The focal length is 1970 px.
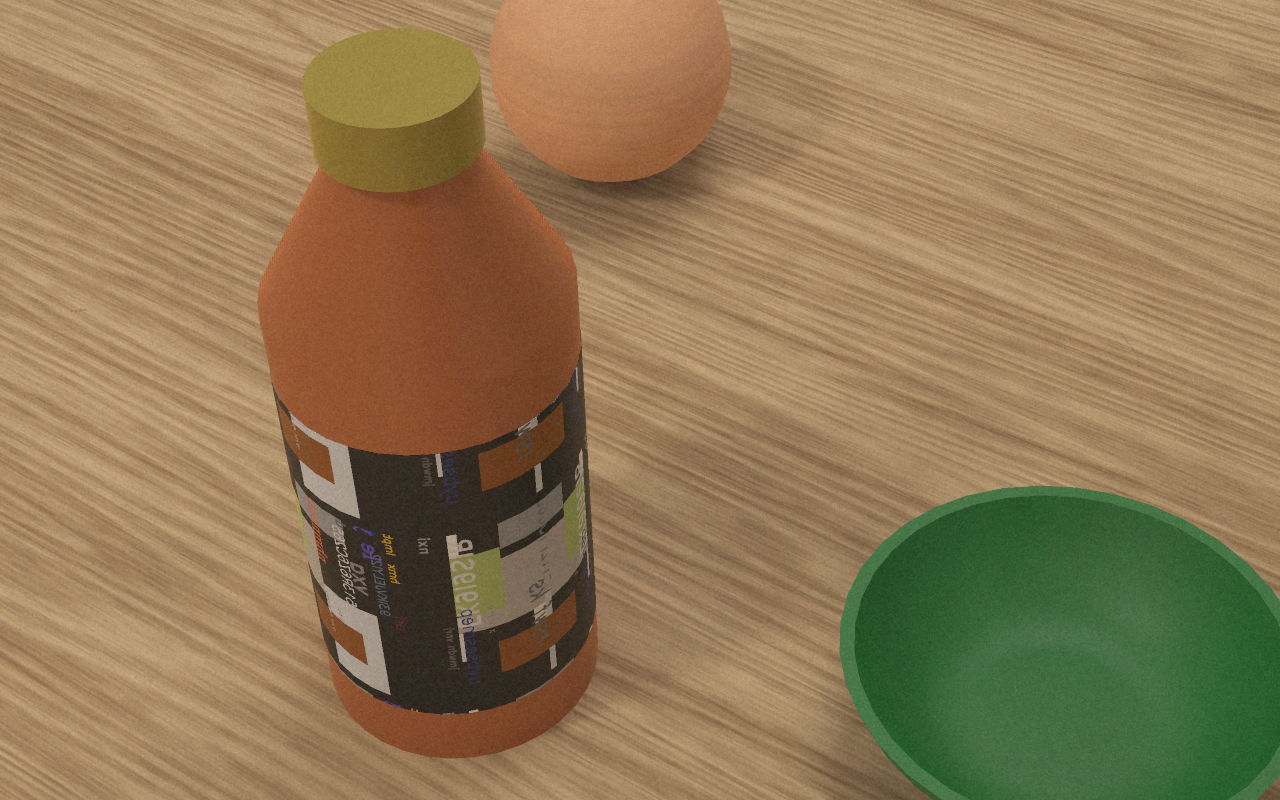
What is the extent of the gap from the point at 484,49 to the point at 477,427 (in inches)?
11.14

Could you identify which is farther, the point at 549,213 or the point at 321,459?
the point at 549,213

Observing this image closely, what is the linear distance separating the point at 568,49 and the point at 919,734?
0.21 m

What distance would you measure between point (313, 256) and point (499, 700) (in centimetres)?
10.9

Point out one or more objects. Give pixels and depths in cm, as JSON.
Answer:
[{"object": "bottle", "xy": [432, 409], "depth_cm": 34.5}]

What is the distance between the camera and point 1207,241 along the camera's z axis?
53.3 cm

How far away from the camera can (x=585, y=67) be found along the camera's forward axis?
1.678ft

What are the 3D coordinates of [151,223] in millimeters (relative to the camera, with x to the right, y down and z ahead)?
(-136, -49, 549)

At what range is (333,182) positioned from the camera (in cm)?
33.8

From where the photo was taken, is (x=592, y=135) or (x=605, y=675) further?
(x=592, y=135)

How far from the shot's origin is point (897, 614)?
41.9cm

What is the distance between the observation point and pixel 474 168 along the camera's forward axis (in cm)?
34.1

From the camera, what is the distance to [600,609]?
442 millimetres

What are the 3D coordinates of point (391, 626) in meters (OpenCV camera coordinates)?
(-0.049, 0.044, 0.386)

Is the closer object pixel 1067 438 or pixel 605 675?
pixel 605 675

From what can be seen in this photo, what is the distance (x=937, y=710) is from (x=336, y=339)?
15.5 centimetres

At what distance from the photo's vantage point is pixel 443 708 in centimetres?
40.2

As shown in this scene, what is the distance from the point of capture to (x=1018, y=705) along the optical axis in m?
0.41
